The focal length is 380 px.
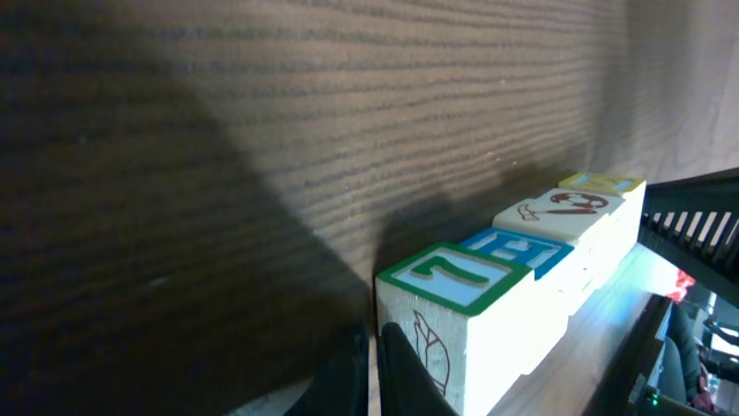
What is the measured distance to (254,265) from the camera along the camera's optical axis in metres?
0.074

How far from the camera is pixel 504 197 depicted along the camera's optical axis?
14.2cm

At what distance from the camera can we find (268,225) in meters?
0.074

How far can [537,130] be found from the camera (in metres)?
0.152

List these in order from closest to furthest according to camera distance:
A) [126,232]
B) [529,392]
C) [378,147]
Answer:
[126,232] → [378,147] → [529,392]

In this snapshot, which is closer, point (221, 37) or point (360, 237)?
point (221, 37)

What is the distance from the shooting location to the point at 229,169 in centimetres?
6.6

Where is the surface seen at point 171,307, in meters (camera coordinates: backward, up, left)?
(-0.064, -0.017, 0.034)

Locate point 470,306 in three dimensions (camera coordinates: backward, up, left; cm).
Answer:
(-8.6, -2.2, -2.2)

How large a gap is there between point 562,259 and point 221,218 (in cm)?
9.7

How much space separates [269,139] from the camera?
2.79 inches

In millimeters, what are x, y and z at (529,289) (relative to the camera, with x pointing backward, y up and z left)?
(-99, -21, -42)

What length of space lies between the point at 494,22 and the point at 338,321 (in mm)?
101

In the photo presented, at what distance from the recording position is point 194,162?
0.062m

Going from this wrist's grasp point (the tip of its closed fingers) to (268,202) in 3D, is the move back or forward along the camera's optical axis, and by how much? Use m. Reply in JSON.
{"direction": "back", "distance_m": 0.022}

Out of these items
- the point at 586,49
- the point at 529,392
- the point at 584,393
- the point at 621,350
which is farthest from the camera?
the point at 621,350

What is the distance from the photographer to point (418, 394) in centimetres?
6.0

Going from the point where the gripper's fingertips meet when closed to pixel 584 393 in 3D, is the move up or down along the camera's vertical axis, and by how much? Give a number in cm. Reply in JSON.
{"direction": "down", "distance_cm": 12.1}

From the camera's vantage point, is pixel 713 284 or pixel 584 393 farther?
pixel 584 393

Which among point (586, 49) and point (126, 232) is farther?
point (586, 49)

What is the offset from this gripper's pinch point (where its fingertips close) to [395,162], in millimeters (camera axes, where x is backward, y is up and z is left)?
(-1, 46, -7)

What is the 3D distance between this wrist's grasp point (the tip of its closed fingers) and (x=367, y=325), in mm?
6

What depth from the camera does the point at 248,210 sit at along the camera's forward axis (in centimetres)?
7.0

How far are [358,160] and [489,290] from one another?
4.5 centimetres

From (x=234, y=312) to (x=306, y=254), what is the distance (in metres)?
0.019

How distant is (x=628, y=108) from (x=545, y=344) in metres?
0.200

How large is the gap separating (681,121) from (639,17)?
255 mm
